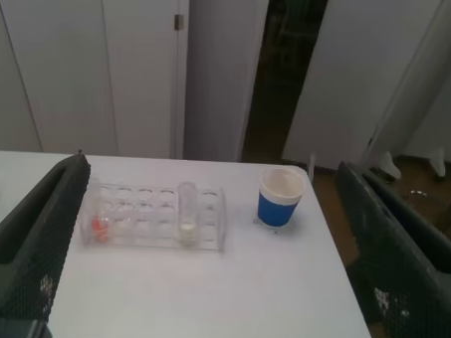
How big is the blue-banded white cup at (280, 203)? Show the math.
Physical span: about 10.2 cm
Edges: (279, 225), (284, 168)
Span in the image = sqrt((284 - 279)^2 + (225 - 168)^2) = 57 px
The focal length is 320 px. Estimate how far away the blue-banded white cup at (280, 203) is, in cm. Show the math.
Depth = focal length * physical span / span in the image = 320 * 10.2 / 57 = 57.3 cm
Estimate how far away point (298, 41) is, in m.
2.588
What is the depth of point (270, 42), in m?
2.670
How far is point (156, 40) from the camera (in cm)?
104.6
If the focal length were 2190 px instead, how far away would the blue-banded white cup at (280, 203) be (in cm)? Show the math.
Depth = focal length * physical span / span in the image = 2190 * 10.2 / 57 = 391.9 cm
